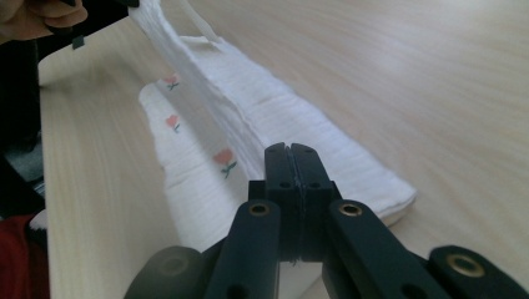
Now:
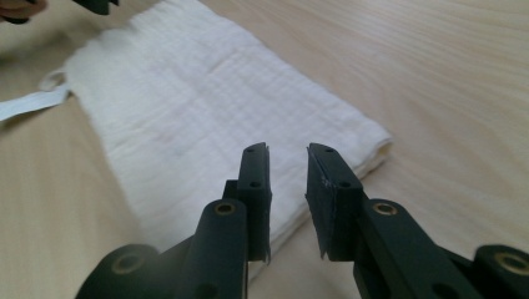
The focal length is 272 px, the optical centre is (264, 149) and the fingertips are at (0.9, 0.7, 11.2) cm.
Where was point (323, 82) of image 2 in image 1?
[352, 134]
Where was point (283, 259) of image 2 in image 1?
out of view
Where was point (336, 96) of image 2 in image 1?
[362, 148]
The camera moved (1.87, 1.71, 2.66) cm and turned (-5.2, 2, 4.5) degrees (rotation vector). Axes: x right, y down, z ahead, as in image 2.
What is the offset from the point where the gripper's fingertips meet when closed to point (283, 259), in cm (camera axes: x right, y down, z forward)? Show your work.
Match in image 1: out of view, so can't triangulate
Depth by eye ≈ 13.2 cm
Right of the camera = (x - centre x) * depth / focal length = (283 - 264) * 13.2 / 272 = 0.9 cm
Down from the camera = (y - centre y) * depth / focal length = (259 - 149) * 13.2 / 272 = 5.3 cm
From the fingertips = (right, down, depth) - fingertips = (0.9, 5.3, 13.2) - (0.9, 0.7, 11.2) = (0.0, 4.6, 2.0) cm
Between the fingers? no
